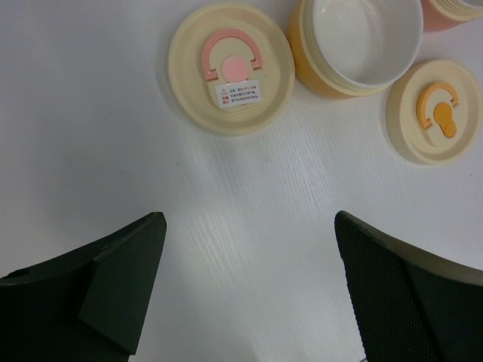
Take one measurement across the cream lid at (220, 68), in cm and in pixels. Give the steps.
Actual size: about 11.3 cm
Opposite edges: (168, 68), (293, 68)
Size in pixels = 293 - 168 = 125 px
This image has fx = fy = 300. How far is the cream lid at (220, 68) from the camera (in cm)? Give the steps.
Depth = focal length * actual size / size in pixels = 300 * 11.3 / 125 = 27.1 cm
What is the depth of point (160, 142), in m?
0.27
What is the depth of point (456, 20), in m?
0.29
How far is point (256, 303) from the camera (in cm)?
30.7
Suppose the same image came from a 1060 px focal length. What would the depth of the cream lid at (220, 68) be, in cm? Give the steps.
Depth = focal length * actual size / size in pixels = 1060 * 11.3 / 125 = 95.8 cm
